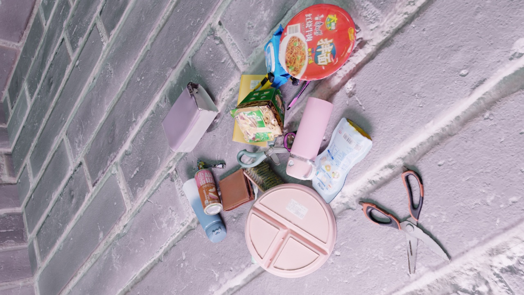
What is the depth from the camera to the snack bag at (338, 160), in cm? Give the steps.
Edges: (360, 127), (315, 190)
Real span across the line of sight ≈ 18.4 cm
Span in pixels = √((360 − 315)² + (190 − 127)²) = 77 px
Focal length ≈ 380 px
Distance = focal length × real span ÷ span in pixels = 380 × 18.4 ÷ 77 = 90.8 cm
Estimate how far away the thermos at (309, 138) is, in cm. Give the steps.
Edges: (319, 99), (298, 179)
Real span across the line of sight ≈ 20.2 cm
Span in pixels = √((319 − 298)² + (179 − 99)²) = 83 px
Distance = focal length × real span ÷ span in pixels = 380 × 20.2 ÷ 83 = 92.5 cm
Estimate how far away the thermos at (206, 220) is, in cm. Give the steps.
Edges: (188, 179), (222, 240)
Real span across the line of sight ≈ 22.1 cm
Span in pixels = √((222 − 188)² + (240 − 179)²) = 70 px
Distance = focal length × real span ÷ span in pixels = 380 × 22.1 ÷ 70 = 120.0 cm
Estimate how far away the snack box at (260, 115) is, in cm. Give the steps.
Edges: (258, 90), (258, 142)
Real span across the line of sight ≈ 13.9 cm
Span in pixels = 142 − 90 = 52 px
Distance = focal length × real span ÷ span in pixels = 380 × 13.9 ÷ 52 = 101.6 cm
